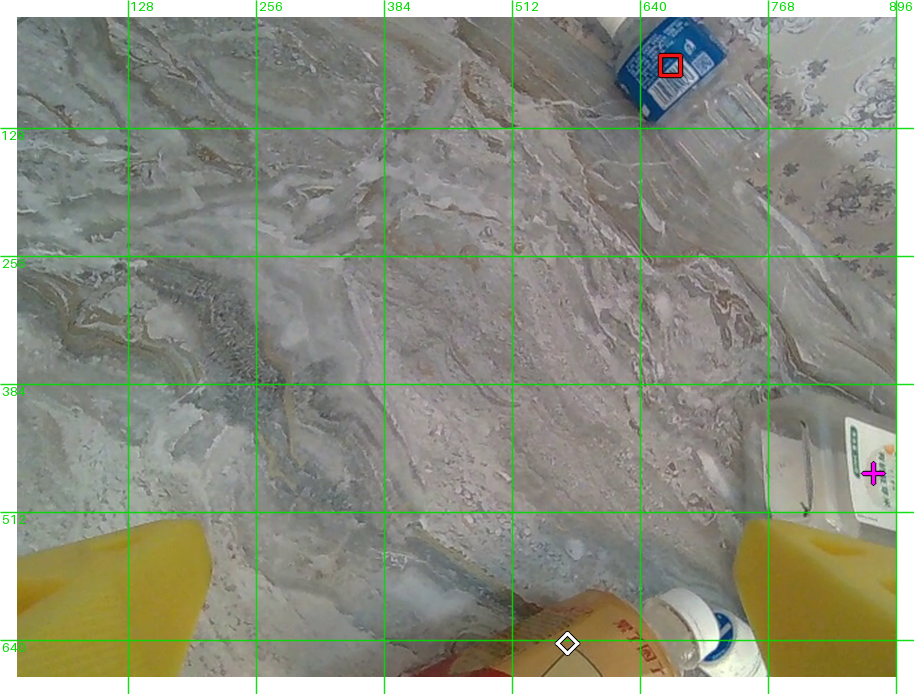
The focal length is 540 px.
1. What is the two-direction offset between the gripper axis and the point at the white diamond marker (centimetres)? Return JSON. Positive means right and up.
{"right_cm": 3.8, "up_cm": -12.0}
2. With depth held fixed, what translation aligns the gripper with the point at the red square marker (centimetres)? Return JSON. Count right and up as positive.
{"right_cm": 13.6, "up_cm": 8.8}
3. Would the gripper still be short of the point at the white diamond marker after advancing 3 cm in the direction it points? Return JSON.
{"answer": true}
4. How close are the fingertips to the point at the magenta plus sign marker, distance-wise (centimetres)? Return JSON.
{"answer_cm": 32.7}
